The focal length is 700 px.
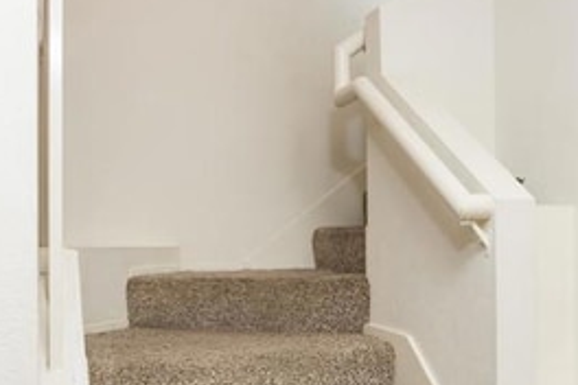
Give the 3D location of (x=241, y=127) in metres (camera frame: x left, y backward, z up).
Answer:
(0.20, -3.30, 0.29)

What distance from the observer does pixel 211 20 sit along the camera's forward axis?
329 centimetres

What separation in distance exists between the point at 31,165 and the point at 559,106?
5.53 ft

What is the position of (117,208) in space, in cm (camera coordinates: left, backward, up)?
(71, -308, -8)

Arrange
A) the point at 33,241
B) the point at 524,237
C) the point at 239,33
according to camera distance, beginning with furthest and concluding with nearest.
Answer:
the point at 239,33
the point at 524,237
the point at 33,241

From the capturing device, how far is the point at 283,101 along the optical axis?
11.0 feet

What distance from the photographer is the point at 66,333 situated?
1868mm

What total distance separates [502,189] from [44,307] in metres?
1.29

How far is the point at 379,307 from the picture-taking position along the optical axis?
241 cm

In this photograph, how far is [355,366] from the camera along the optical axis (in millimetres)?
2198

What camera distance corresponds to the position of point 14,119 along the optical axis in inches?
36.7

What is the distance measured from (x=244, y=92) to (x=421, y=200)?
1.41 m

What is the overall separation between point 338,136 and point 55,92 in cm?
206

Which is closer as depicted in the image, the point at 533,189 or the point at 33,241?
the point at 33,241

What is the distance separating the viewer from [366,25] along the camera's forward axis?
259 centimetres

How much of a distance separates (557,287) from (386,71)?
941 millimetres

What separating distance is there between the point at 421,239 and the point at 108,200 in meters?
1.50

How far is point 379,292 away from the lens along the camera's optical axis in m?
2.42

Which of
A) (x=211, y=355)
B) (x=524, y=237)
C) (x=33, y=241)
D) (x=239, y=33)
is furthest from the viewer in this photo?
(x=239, y=33)

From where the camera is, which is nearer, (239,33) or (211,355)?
(211,355)

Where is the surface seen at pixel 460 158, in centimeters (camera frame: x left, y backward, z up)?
(-48, -192, 9)

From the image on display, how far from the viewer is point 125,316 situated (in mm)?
2807
